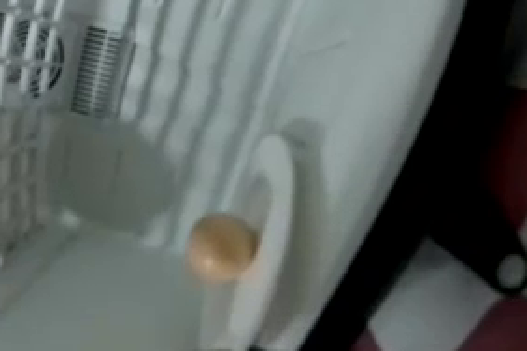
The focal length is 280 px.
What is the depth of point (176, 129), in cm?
27.0
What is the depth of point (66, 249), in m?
0.259
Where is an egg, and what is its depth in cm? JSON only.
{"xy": [221, 245], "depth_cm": 14.7}
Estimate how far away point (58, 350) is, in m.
0.167
